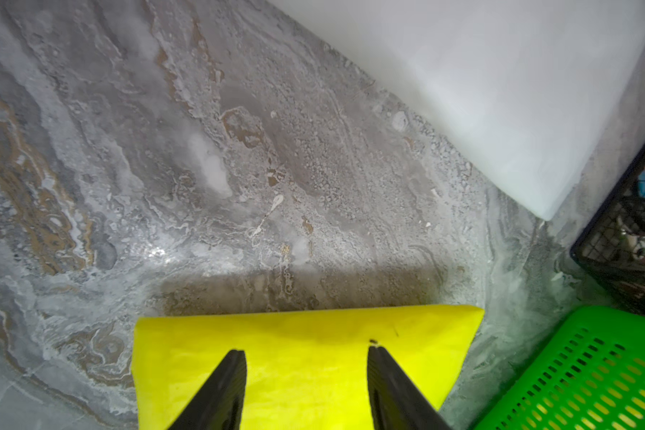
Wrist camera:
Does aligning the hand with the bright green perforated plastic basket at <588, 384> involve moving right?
Yep.
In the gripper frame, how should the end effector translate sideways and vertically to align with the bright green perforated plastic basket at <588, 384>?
Right: 235mm, down: 120mm.
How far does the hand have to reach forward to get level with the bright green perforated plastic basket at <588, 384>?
58mm.
